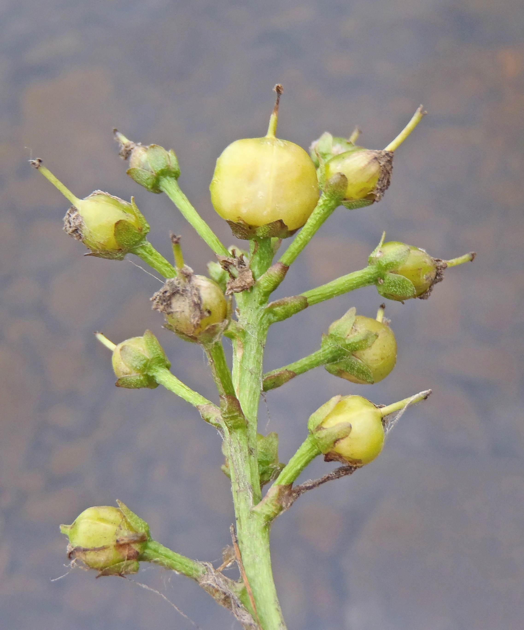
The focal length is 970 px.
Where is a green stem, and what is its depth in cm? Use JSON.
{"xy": [286, 481], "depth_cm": 7.7}
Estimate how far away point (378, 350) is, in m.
0.083
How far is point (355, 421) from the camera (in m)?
0.077
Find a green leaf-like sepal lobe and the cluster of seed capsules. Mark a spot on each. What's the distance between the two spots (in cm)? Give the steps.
Green leaf-like sepal lobe: pixel (396, 286), depth ≈ 8.3 cm
Cluster of seed capsules: pixel (262, 212), depth ≈ 7.5 cm
Difference in the image plane ≈ 1.3 cm
Depth difference = 8.3 - 7.5 = 0.8 cm
Straight-line distance = sqrt(difference in the image plane^2 + depth difference^2) = sqrt(1.3^2 + 0.8^2) = 1.5 cm
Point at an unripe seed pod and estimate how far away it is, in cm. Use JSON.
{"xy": [265, 182], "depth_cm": 7.5}
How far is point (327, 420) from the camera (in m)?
0.078
